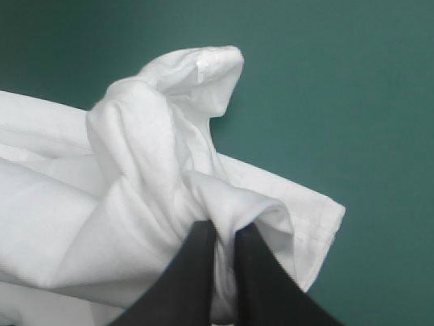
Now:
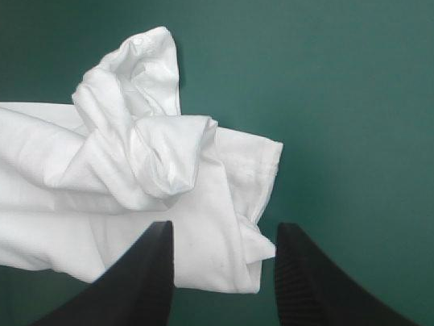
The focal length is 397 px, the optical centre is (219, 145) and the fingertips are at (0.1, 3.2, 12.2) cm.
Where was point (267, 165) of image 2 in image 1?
[326, 231]
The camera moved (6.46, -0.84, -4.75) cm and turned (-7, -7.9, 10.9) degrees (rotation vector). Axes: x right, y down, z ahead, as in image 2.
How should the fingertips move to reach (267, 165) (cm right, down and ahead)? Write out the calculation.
Same point in image 1: (326, 231)
Lens distortion: small
With the camera's turn undone = (326, 231) rotated by (7, 7.9, -10.9) degrees = (395, 157)
Shift in x = 395 - 267 = 128 px
Pixels from centre = 395 - 219 = 176 px
Depth = (focal length * move right - pixels from centre * move ahead) / shift = (397 * 6.46 - 176 * (-4.75)) / 128 = (2564.62 - (-836)) / 128 = 3400.62 / 128 = 26.6 cm
Right of the camera = (x - centre x) * depth / focal length = (267 - 219) * 26.6 / 397 = 3.2 cm
Down from the camera = (y - centre y) * depth / focal length = (165 - 145) * 26.6 / 397 = 1.3 cm
From the fingertips = (right, down, depth) - fingertips = (3.2, 1.3, 26.6) - (0.1, 3.2, 12.2) = (3.1, -1.9, 14.4) cm
Is that point where the fingertips would close? no
